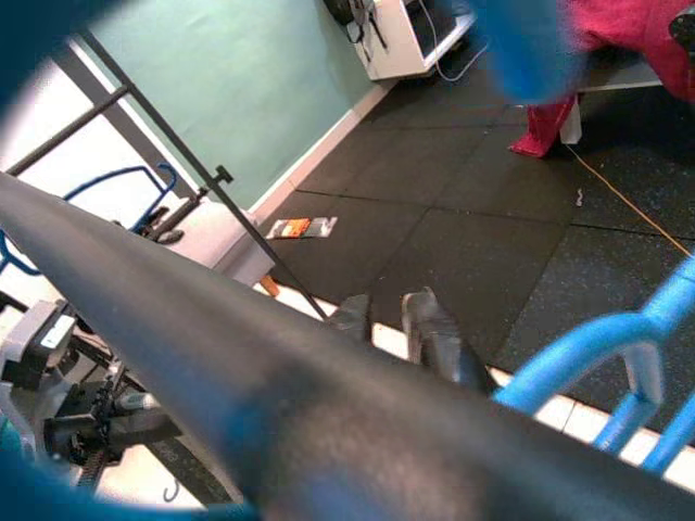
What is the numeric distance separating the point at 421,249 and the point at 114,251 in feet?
4.040

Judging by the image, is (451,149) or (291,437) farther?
(451,149)

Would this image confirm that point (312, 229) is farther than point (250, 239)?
Yes

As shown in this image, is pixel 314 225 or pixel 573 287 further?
pixel 314 225

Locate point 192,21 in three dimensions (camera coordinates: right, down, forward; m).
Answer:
(-0.548, -0.834, 1.547)

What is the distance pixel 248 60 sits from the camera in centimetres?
169.9

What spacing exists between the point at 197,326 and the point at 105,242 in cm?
5.4

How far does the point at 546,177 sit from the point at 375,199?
1.899 ft

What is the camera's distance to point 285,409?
0.205 feet

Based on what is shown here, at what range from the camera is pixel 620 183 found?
1116 mm

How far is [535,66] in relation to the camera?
5.61 inches

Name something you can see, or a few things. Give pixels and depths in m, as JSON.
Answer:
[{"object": "rail", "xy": [273, 413], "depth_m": 0.063}]

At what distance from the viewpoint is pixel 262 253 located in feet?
4.448

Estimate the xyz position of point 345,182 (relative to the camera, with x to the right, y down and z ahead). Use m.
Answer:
(-0.008, -0.296, 1.761)

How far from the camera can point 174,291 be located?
81 millimetres

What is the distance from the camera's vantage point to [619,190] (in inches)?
43.45

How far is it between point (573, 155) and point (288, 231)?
3.318 ft

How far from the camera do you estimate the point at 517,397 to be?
0.233ft
